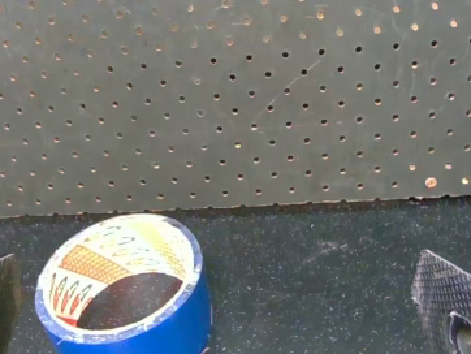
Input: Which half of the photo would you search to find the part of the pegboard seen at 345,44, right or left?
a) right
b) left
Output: a)
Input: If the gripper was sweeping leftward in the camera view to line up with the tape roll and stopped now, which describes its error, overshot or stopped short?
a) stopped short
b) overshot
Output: a)
